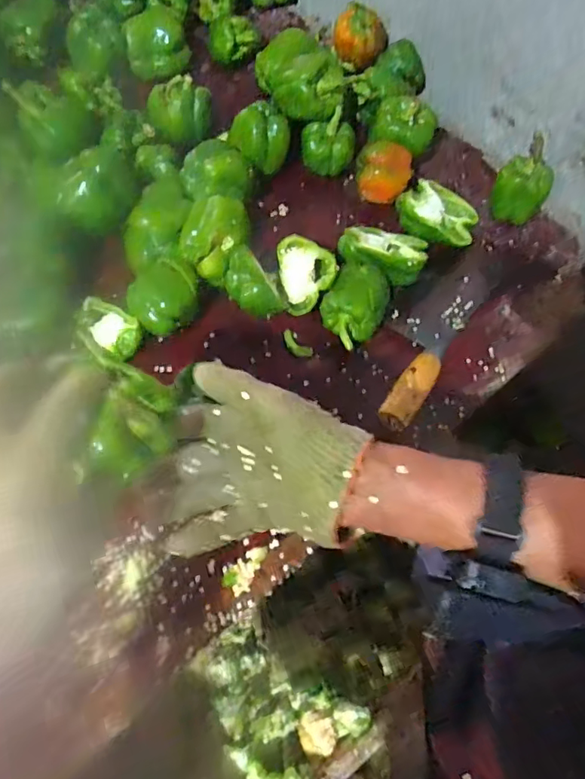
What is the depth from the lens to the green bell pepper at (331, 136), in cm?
62.3
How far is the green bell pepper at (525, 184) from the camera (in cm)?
61.0
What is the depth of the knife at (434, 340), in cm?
55.3
